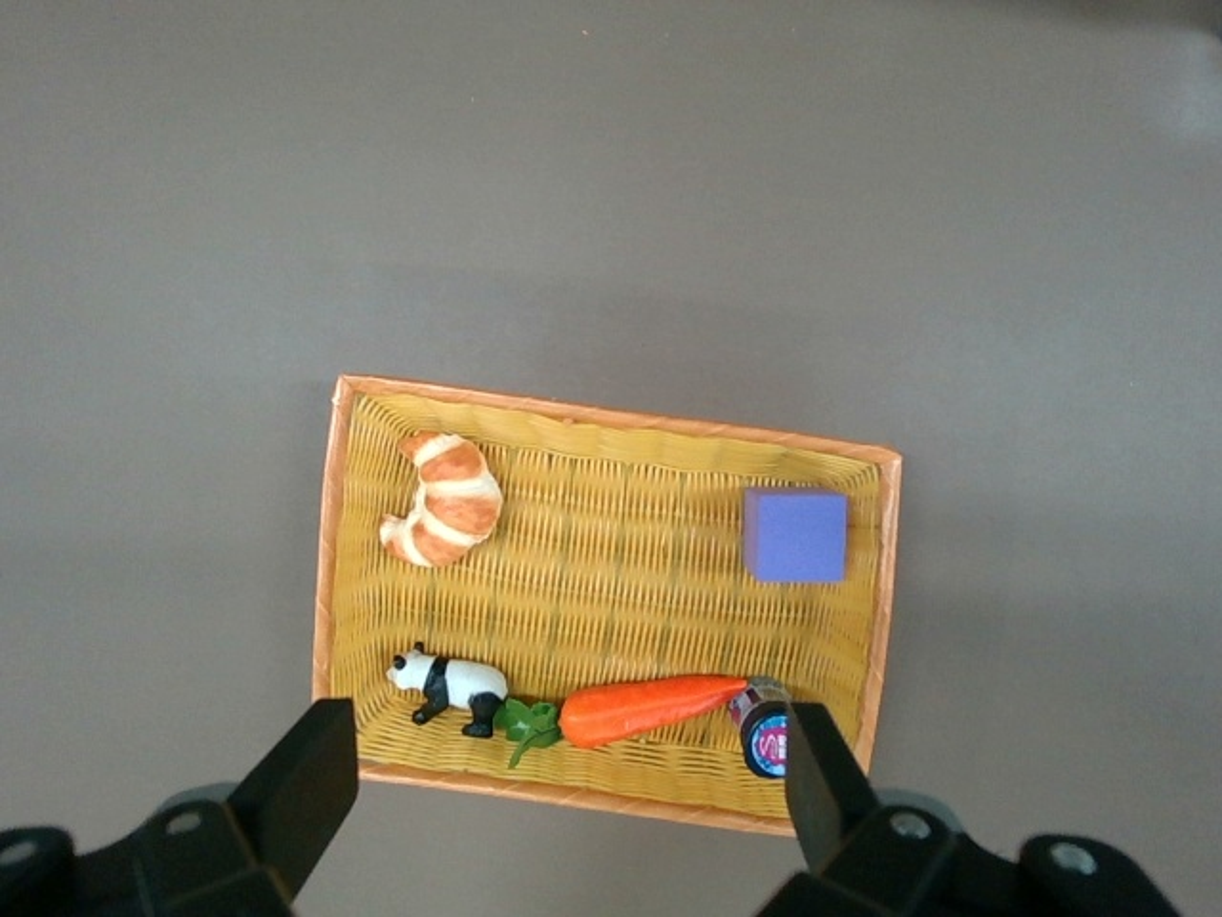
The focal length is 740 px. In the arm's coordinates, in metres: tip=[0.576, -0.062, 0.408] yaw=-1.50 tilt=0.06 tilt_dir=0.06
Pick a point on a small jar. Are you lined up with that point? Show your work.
Small jar: at (760, 707)
Going straight down, the gripper lands at: (604, 534)
Offset right in the image: about 0.106 m
Offset up in the image: about -0.114 m
Image right, in the arm's axes = (cos(yaw), sin(yaw)) = (cos(-1.50), sin(-1.50)) = (0.071, -0.997)
Image up, in the arm's axes = (-sin(yaw), cos(yaw)) = (0.997, 0.071)
Move = offset right * image right + offset up * image up = 0.106 * (0.071, -0.997) + (-0.114) * (0.997, 0.071) = (-0.106, -0.114) m
Goal = tip + move = (0.576, -0.062) + (-0.106, -0.114) = (0.470, -0.176) m
Length of the move = sqrt((-0.106)^2 + (-0.114)^2) = 0.156 m
Lined up (within 0.02 m)? 0.156 >= 0.02, so no
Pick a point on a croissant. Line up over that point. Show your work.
Croissant: at (455, 507)
Going straight down, the gripper lands at: (604, 534)
Offset right in the image: about -0.103 m
Offset up in the image: about 0.027 m
Image right, in the arm's axes = (cos(yaw), sin(yaw)) = (cos(-1.50), sin(-1.50)) = (0.071, -0.997)
Image up, in the arm's axes = (-sin(yaw), cos(yaw)) = (0.997, 0.071)
Move = offset right * image right + offset up * image up = -0.103 * (0.071, -0.997) + 0.027 * (0.997, 0.071) = (0.020, 0.105) m
Goal = tip + move = (0.576, -0.062) + (0.020, 0.105) = (0.596, 0.043) m
Length of the move = sqrt(0.020^2 + 0.105^2) = 0.107 m
Lined up to begin with (within 0.02 m)? 0.107 >= 0.02, so no
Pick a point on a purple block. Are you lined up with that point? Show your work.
Purple block: at (795, 526)
Going straight down, the gripper lands at: (604, 534)
Offset right in the image: about 0.131 m
Offset up in the image: about 0.012 m
Image right, in the arm's axes = (cos(yaw), sin(yaw)) = (cos(-1.50), sin(-1.50)) = (0.071, -0.997)
Image up, in the arm's axes = (-sin(yaw), cos(yaw)) = (0.997, 0.071)
Move = offset right * image right + offset up * image up = 0.131 * (0.071, -0.997) + 0.012 * (0.997, 0.071) = (0.021, -0.130) m
Goal = tip + move = (0.576, -0.062) + (0.021, -0.130) = (0.597, -0.192) m
Length of the move = sqrt(0.021^2 + (-0.130)^2) = 0.132 m
Lined up (within 0.02 m)? 0.132 >= 0.02, so no
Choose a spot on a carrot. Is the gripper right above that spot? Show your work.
Carrot: at (600, 715)
Going straight down, the gripper lands at: (604, 534)
Offset right in the image: about -0.005 m
Offset up in the image: about -0.130 m
Image right, in the arm's axes = (cos(yaw), sin(yaw)) = (cos(-1.50), sin(-1.50)) = (0.071, -0.997)
Image up, in the arm's axes = (-sin(yaw), cos(yaw)) = (0.997, 0.071)
Move = offset right * image right + offset up * image up = -0.005 * (0.071, -0.997) + (-0.130) * (0.997, 0.071) = (-0.130, -0.004) m
Goal = tip + move = (0.576, -0.062) + (-0.130, -0.004) = (0.446, -0.066) m
Length of the move = sqrt((-0.130)^2 + (-0.004)^2) = 0.130 m
Lined up (within 0.02 m)? 0.130 >= 0.02, so no
